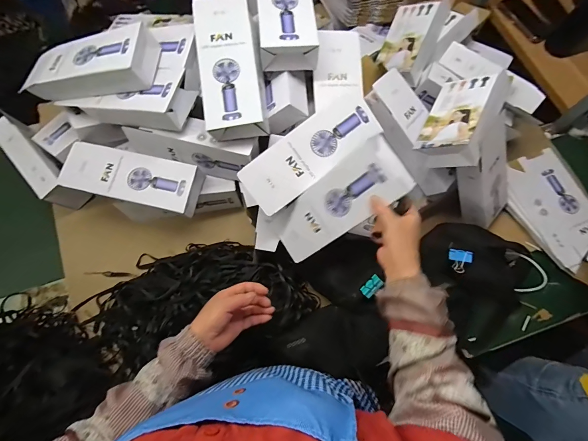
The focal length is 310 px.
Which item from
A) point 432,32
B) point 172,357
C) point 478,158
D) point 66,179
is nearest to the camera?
point 172,357

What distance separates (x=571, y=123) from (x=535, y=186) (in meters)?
0.227

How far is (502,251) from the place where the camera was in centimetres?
62.2

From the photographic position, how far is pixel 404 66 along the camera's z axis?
0.683m

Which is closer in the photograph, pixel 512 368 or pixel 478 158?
pixel 478 158

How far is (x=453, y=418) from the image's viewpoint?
1.055ft

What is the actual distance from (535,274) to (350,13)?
2.380 feet

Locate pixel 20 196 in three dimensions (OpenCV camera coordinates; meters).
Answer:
(-0.627, -0.055, 0.706)

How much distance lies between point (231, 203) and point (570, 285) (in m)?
0.753

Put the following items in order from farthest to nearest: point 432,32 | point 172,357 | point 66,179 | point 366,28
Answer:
point 366,28
point 432,32
point 66,179
point 172,357

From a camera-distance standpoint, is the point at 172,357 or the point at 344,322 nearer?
the point at 172,357

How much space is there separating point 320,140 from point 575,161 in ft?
2.382

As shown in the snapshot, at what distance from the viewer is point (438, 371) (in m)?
0.368

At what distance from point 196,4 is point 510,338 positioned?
897mm

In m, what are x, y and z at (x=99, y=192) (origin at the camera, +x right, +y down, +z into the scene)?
(-0.366, -0.053, 0.581)

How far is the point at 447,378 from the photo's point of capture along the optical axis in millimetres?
366

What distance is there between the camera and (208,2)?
0.539 metres

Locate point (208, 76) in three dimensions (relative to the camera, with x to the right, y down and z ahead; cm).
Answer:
(-14.6, -24.5, 52.5)

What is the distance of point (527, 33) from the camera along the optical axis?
0.929 m

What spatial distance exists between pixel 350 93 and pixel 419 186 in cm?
25.1

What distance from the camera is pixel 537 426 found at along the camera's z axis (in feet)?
2.028

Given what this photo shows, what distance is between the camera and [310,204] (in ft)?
1.734
